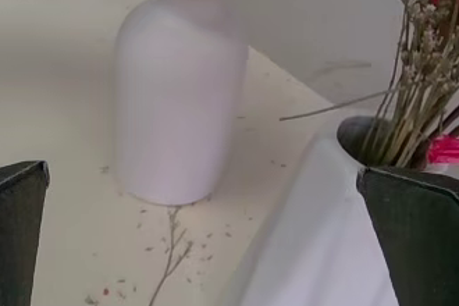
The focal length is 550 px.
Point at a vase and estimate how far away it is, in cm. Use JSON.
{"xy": [181, 56], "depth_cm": 28.4}
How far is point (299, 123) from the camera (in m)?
0.429
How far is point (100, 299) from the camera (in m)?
0.296
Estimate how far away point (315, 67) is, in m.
0.494
